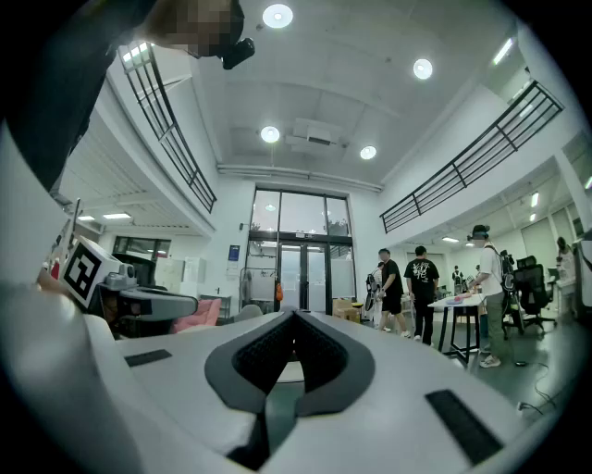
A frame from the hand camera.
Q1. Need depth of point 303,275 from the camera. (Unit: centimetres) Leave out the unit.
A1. 424.1

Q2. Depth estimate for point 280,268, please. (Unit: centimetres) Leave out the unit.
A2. 415.6

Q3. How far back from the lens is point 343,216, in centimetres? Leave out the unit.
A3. 520.7

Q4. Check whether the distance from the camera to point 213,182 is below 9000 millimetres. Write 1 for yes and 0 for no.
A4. 1

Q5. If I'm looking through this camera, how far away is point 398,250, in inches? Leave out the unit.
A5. 190.6

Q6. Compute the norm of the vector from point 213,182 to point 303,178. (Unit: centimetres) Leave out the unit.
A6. 304.6

